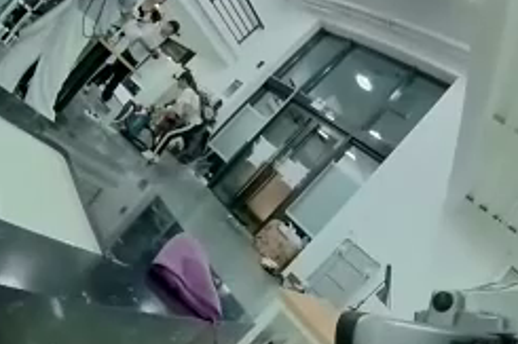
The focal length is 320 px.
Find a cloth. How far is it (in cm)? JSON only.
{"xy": [187, 279], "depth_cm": 43.9}
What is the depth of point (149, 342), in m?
0.358
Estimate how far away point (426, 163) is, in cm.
439.7
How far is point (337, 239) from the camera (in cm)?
447.5
